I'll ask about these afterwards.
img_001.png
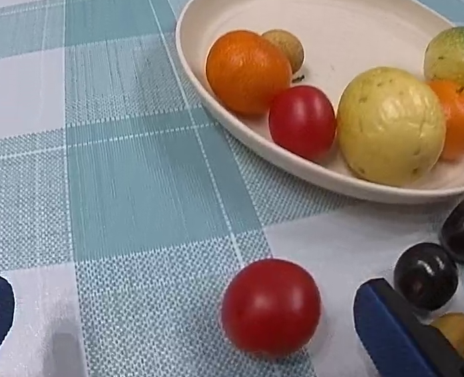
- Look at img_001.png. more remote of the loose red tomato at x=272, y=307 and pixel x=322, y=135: Pixel x=322, y=135.
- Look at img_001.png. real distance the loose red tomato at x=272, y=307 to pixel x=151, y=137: 10.3 cm.
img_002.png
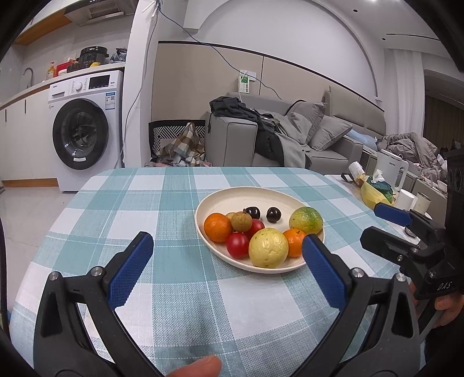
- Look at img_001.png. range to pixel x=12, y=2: 25.6 cm.
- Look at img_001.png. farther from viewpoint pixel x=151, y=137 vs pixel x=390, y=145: Pixel x=151, y=137.
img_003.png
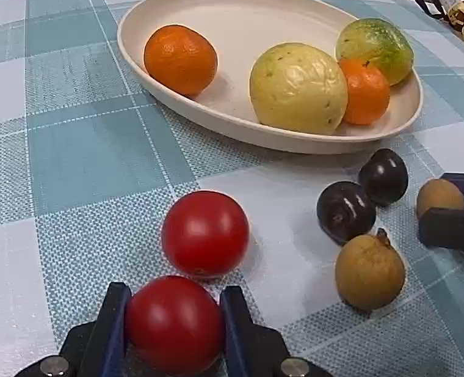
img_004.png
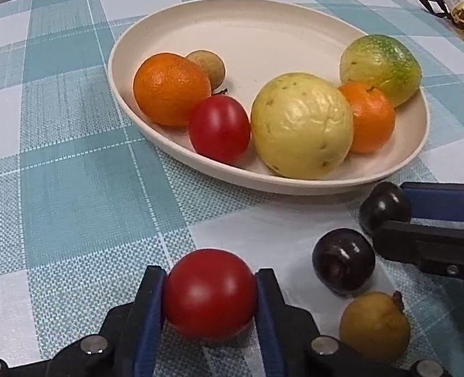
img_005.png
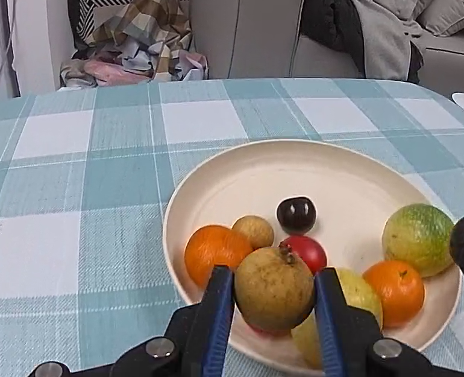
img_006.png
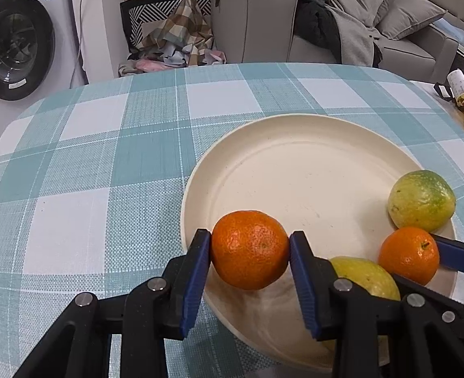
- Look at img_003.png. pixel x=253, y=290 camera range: 13.8 cm.
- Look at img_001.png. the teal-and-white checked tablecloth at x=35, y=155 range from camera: 17.0 cm.
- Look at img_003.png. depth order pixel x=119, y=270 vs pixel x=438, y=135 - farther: Pixel x=438, y=135.
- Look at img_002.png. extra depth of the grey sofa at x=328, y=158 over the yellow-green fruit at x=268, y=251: 106.0 cm.
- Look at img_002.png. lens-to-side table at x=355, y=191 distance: 67.1 cm.
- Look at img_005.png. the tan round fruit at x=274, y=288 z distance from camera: 10.8 cm.
